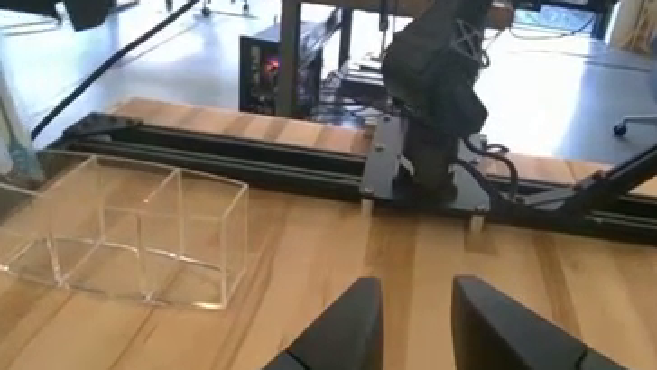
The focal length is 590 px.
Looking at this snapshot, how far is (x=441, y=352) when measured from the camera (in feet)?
1.333

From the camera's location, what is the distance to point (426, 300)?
1.498 ft

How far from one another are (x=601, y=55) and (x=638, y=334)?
4241 mm

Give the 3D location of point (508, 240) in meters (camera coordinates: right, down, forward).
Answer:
(0.170, 0.053, 0.540)

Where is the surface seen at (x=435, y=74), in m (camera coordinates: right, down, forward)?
(0.095, -0.096, 0.508)

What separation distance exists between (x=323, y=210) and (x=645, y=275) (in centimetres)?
30.0

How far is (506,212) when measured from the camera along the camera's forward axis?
56.2cm

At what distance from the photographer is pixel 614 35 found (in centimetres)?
415.4

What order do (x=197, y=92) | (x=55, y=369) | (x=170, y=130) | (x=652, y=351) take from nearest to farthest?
(x=55, y=369)
(x=652, y=351)
(x=170, y=130)
(x=197, y=92)

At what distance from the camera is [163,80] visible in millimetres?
3088

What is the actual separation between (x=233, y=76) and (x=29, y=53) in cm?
121.0

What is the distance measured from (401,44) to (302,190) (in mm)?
174

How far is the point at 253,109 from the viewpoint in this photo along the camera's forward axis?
2447 millimetres

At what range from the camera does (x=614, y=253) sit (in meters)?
0.533

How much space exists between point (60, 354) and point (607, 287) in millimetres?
423

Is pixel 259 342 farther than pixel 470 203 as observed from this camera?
No

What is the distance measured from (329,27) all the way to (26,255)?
2.339 m

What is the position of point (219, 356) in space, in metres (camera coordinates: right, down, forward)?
(-0.072, 0.114, 0.393)

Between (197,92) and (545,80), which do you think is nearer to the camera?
(197,92)

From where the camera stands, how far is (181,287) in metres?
0.453

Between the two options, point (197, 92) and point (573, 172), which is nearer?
point (573, 172)

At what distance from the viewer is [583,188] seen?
54.5 centimetres

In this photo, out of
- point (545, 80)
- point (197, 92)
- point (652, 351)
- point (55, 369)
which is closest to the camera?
point (55, 369)
